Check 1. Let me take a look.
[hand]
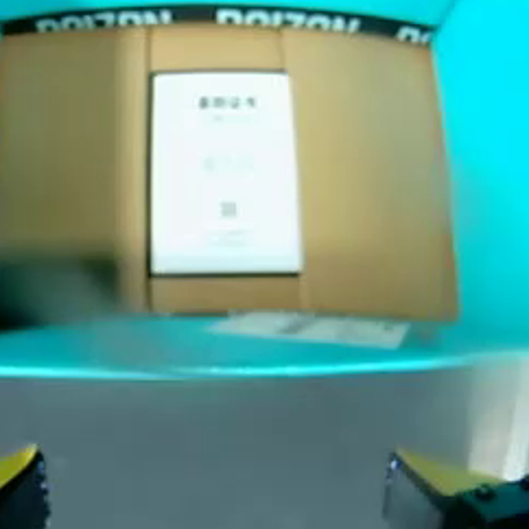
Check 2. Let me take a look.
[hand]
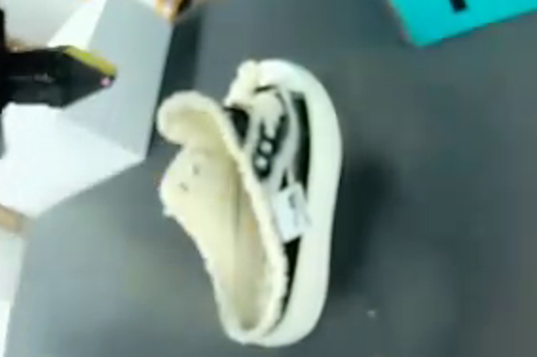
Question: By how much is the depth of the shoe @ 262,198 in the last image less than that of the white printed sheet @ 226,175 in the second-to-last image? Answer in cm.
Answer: 8.1 cm

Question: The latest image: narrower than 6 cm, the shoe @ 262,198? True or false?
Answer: False

